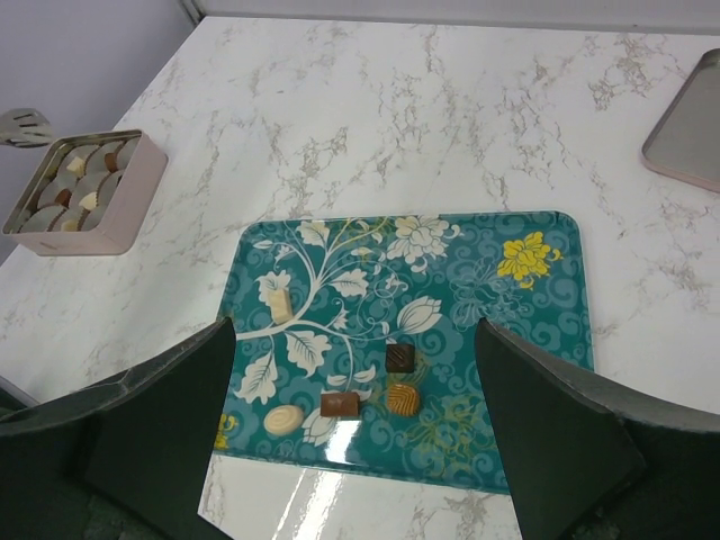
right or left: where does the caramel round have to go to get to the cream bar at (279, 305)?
left

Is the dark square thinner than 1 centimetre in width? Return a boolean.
false

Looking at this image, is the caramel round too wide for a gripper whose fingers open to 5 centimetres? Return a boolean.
false

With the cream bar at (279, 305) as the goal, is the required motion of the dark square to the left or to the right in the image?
left

